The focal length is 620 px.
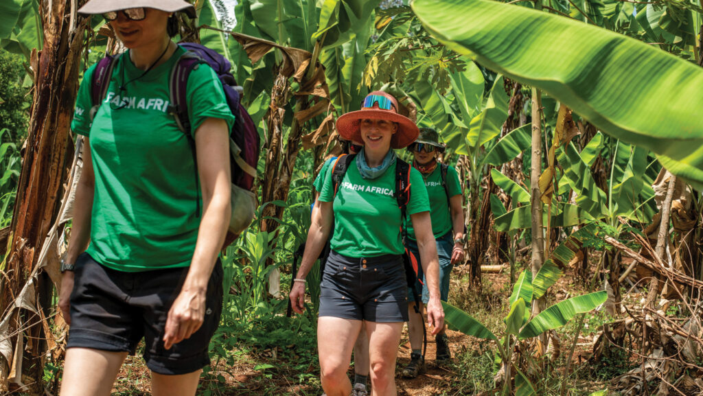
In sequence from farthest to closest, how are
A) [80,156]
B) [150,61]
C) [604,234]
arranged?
[604,234]
[80,156]
[150,61]

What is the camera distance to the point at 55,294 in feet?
15.0

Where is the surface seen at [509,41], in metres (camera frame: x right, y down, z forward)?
(0.41, -0.41, 1.63)

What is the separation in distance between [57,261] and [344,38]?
389 cm

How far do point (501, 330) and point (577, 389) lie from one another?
1592 mm

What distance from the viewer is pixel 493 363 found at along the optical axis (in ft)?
13.3

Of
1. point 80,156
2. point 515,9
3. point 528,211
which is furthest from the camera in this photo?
point 528,211

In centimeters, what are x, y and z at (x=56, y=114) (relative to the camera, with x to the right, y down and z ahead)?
(-152, -43, 321)

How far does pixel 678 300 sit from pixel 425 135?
2.30 m

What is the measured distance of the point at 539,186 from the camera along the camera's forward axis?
3.80 metres

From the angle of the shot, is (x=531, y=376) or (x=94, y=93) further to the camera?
(x=531, y=376)

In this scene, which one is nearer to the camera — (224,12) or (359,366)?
(359,366)

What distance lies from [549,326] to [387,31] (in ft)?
19.3

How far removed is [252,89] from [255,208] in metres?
5.48

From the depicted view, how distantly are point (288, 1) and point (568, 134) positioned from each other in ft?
13.3

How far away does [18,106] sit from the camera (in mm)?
9438

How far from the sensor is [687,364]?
3.40 metres

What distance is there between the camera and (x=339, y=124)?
3932 millimetres

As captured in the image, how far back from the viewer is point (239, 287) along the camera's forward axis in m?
6.52

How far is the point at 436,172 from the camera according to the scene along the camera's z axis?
17.4 feet

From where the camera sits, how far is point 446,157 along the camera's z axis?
11.9 metres

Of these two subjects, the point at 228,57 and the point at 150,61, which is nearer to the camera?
the point at 150,61

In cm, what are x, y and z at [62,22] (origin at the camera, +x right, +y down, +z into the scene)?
(-148, -90, 319)
